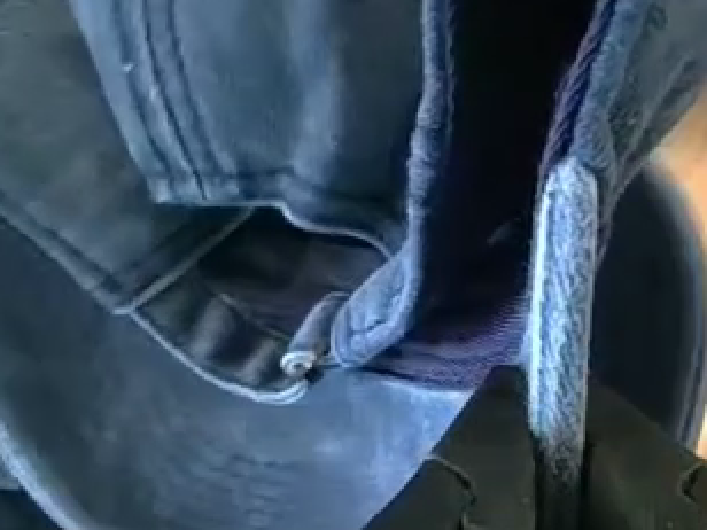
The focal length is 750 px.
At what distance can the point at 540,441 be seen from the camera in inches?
3.18

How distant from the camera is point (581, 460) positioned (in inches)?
3.11

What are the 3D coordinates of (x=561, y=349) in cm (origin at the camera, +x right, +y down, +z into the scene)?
(2.3, 0.9, 7.9)

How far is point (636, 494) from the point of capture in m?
0.065

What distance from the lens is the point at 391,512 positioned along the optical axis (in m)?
0.065

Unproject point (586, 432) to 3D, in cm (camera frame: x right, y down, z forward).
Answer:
(2.6, 1.9, 8.0)

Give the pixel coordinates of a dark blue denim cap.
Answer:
(317, 60)

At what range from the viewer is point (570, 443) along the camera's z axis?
8.0 centimetres

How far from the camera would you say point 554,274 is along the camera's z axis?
0.078m

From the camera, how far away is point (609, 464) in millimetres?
73

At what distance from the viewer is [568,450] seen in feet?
0.262
